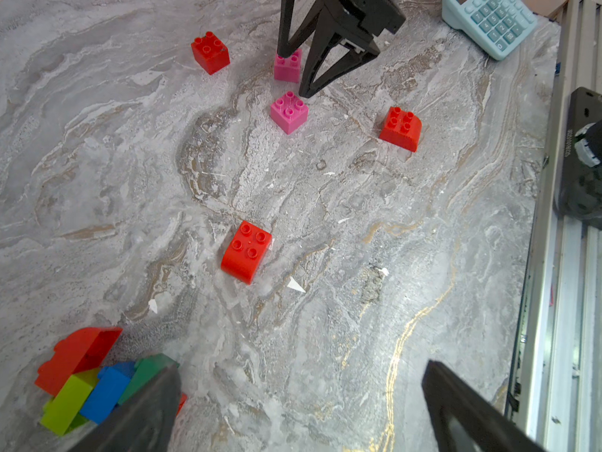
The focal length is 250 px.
Is the hand placed to the left of the pink brick at (289, 110)?
(A) No (B) Yes
A

Determine whether the gripper fingers lie to the left or right of the lego at (242, 258) in image coordinates.
(A) left (B) right
B

relative to the lego at (242, 258), is the pink brick at (289, 110) down or up in the photo
(A) up (B) down
A

Looking at this image, if the gripper moves 10 centimetres forward, will the fingertips travel beyond the pink brick at (289, 110)?
(A) Yes (B) No
B

Would advancing the gripper 6.4 centimetres along its pointing direction carry the fingertips beyond the point level with the lego at (242, 258)?
(A) Yes (B) No
B

